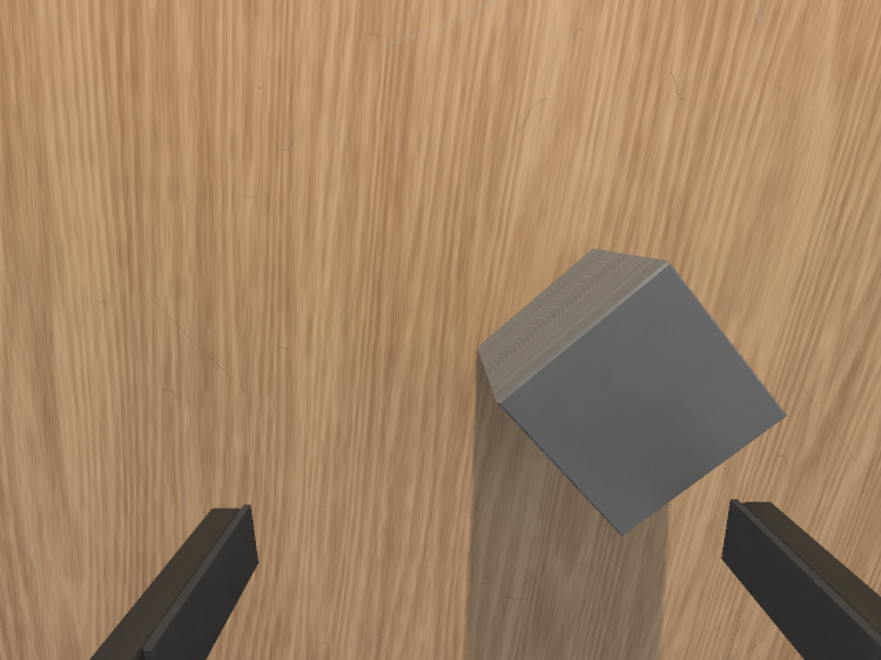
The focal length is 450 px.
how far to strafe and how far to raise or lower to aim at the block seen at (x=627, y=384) 2.8 centimeters right / 3.1 centimeters up
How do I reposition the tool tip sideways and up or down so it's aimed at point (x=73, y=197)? 11.2 centimeters left / 7.1 centimeters up
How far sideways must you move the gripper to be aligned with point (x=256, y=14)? 5.7 centimeters left
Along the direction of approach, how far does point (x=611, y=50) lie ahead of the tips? 4.9 centimeters
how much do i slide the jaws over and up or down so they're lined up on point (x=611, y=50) 3.4 centimeters right / 10.8 centimeters up
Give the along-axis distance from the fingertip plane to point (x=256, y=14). 4.7 centimeters
